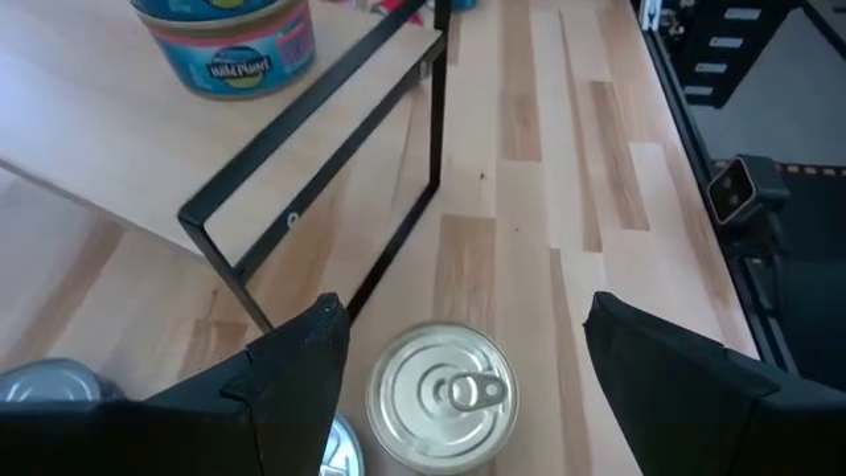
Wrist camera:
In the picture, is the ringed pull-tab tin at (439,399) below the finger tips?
Yes.
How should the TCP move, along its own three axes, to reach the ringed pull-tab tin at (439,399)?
Left 0.1 in, down 4.4 in, forward 4.0 in.
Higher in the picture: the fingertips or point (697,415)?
The fingertips.
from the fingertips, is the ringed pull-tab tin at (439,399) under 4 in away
No.
